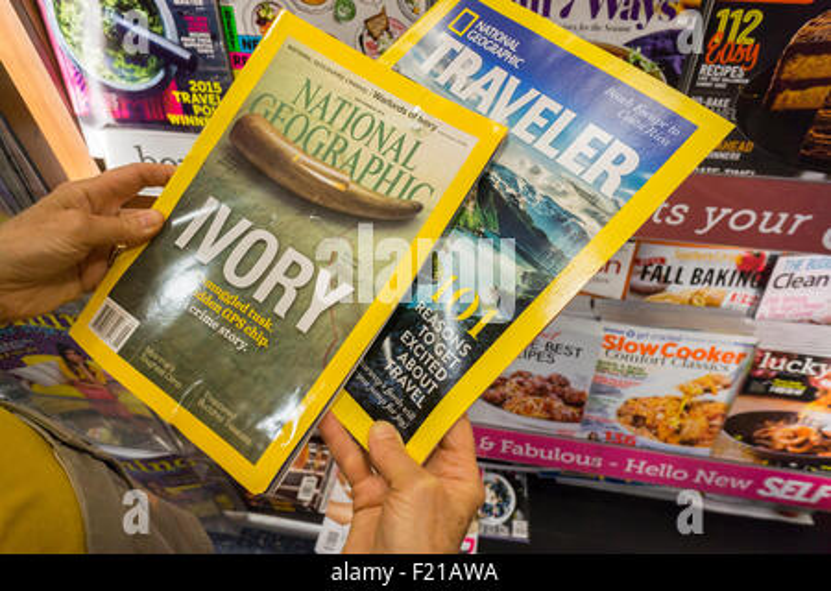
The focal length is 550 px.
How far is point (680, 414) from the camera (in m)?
0.48
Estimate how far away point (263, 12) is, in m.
0.35
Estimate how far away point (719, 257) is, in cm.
39.8
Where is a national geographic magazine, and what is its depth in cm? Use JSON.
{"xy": [283, 246], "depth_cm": 33.9}
